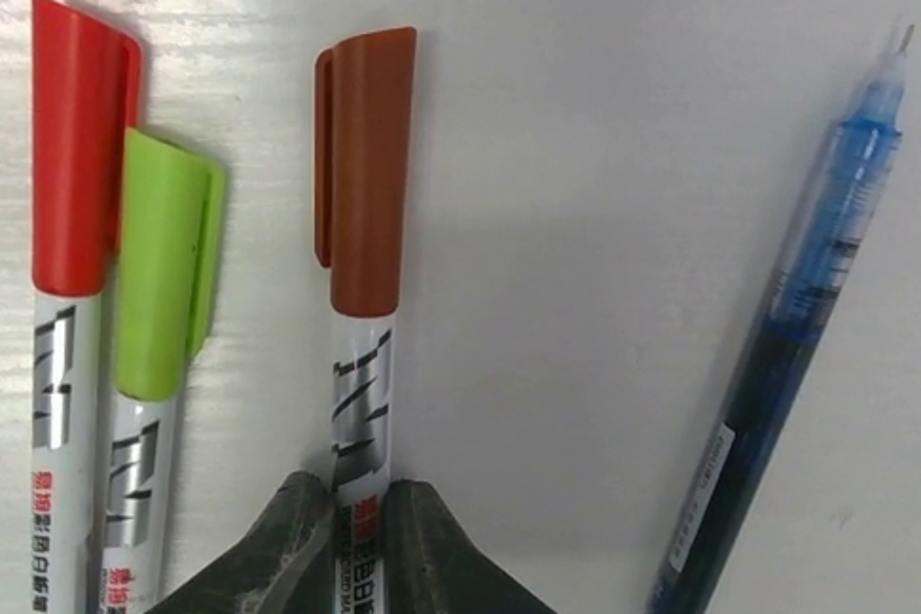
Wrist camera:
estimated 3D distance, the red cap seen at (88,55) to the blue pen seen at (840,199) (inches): 4.5
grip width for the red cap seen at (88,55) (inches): 0.5
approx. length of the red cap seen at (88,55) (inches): 1.6
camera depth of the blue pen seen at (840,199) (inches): 5.0
